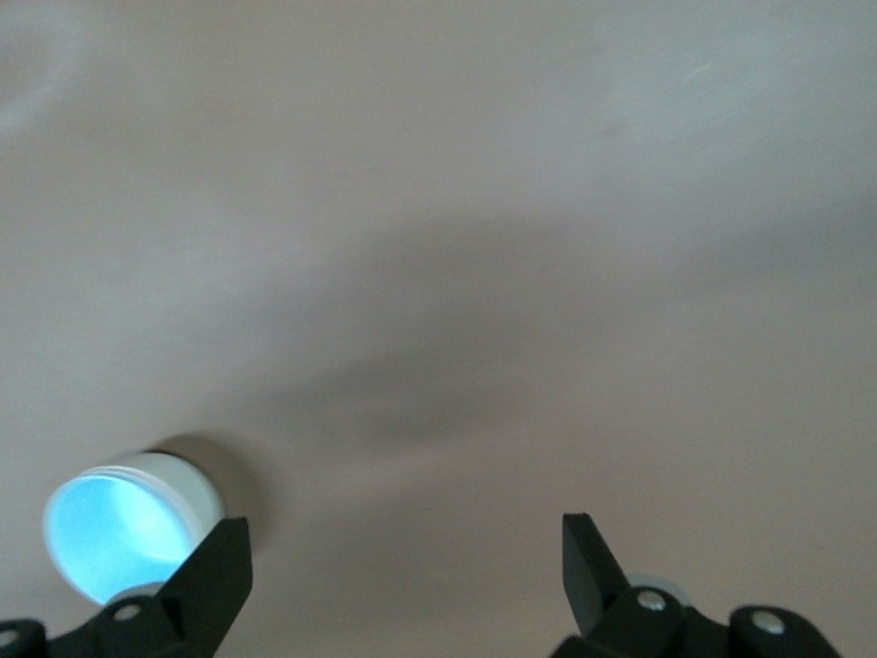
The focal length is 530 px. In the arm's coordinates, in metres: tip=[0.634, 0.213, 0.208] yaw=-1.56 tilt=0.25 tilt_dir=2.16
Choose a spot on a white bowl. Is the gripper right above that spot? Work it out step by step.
White bowl: at (192, 484)
Where the gripper would land: (488, 339)
Offset right in the image: about -0.223 m
Offset up in the image: about -0.115 m
Image right, in the arm's axes = (cos(yaw), sin(yaw)) = (cos(-1.56), sin(-1.56)) = (0.011, -1.000)
Image up, in the arm's axes = (-sin(yaw), cos(yaw)) = (1.000, 0.011)
Move = offset right * image right + offset up * image up = -0.223 * (0.011, -1.000) + (-0.115) * (1.000, 0.011) = (-0.117, 0.222) m
Goal = tip + move = (0.634, 0.213) + (-0.117, 0.222) = (0.517, 0.435) m
Distance to move = sqrt((-0.117)^2 + 0.222^2) = 0.251 m
Lined up (within 0.02 m)? 0.251 >= 0.02, so no
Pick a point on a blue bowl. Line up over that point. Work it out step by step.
Blue bowl: at (110, 533)
Where the gripper would land: (488, 339)
Offset right in the image: about -0.290 m
Offset up in the image: about -0.155 m
Image right, in the arm's axes = (cos(yaw), sin(yaw)) = (cos(-1.56), sin(-1.56)) = (0.011, -1.000)
Image up, in the arm's axes = (-sin(yaw), cos(yaw)) = (1.000, 0.011)
Move = offset right * image right + offset up * image up = -0.290 * (0.011, -1.000) + (-0.155) * (1.000, 0.011) = (-0.158, 0.288) m
Goal = tip + move = (0.634, 0.213) + (-0.158, 0.288) = (0.476, 0.501) m
Distance to move = sqrt((-0.158)^2 + 0.288^2) = 0.328 m
Lined up before moving (within 0.02 m)? 0.328 >= 0.02, so no
